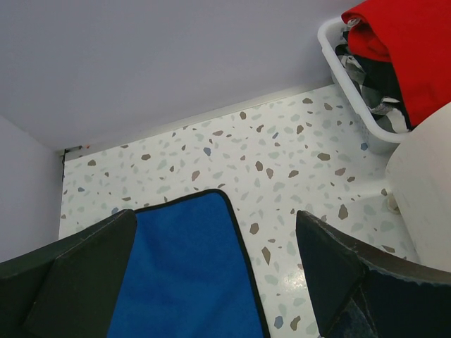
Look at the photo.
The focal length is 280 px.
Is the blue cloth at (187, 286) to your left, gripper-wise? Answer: Yes
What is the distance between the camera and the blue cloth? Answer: 40.5 cm
